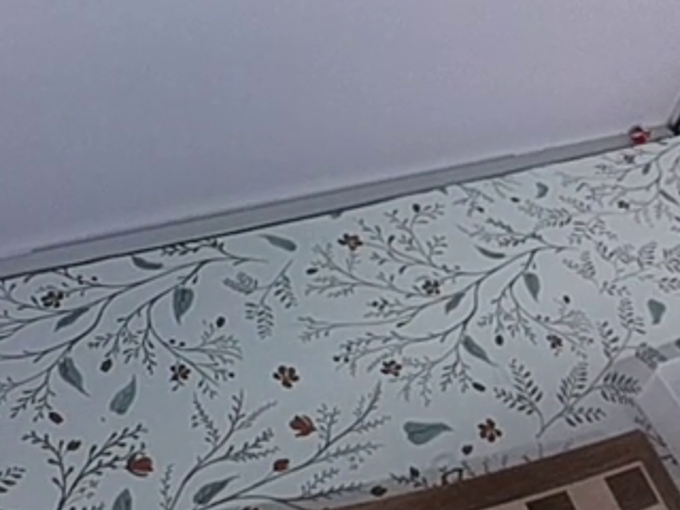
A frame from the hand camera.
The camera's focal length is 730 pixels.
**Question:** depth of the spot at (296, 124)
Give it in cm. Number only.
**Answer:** 57.8

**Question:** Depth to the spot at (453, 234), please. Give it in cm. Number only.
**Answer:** 61.5

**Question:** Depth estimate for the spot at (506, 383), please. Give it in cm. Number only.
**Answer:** 50.8

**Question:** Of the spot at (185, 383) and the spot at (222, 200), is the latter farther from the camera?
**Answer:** yes

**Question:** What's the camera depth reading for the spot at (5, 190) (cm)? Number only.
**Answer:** 48.7

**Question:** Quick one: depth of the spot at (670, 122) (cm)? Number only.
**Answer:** 86.8

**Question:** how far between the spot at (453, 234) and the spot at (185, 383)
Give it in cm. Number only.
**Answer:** 26.9

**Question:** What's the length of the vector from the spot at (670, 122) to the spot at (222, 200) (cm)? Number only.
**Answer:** 60.7

